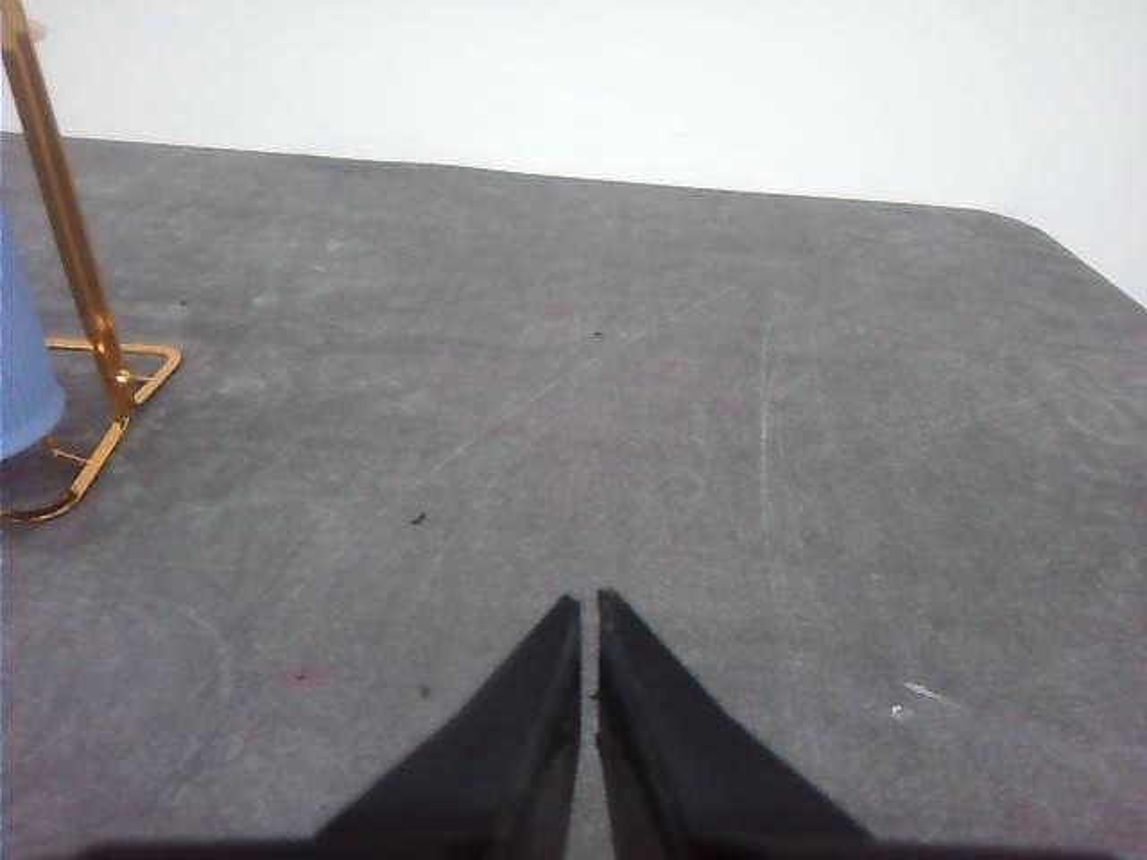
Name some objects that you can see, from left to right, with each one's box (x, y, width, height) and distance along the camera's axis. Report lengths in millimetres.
- copper metal stand: [0, 0, 181, 523]; 341 mm
- blue cup: [0, 204, 65, 255]; 267 mm

